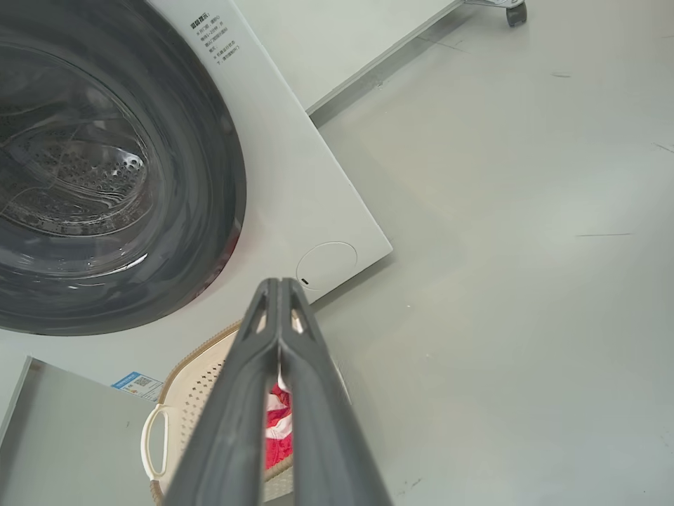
Compute the depth difference, pixel (449,168) minus pixel (167,456). Use cm. 27.8
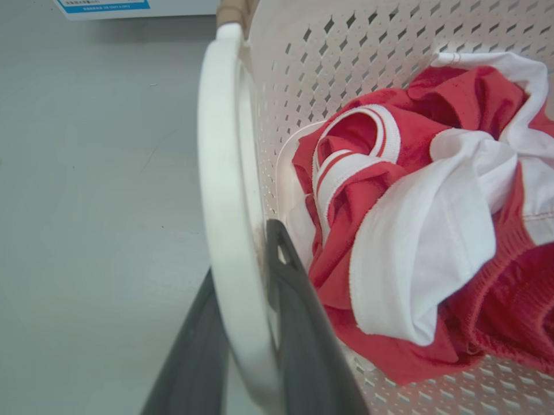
Compute the depth difference, pixel (164,284) minus pixel (536,319). Use cm. 10.6
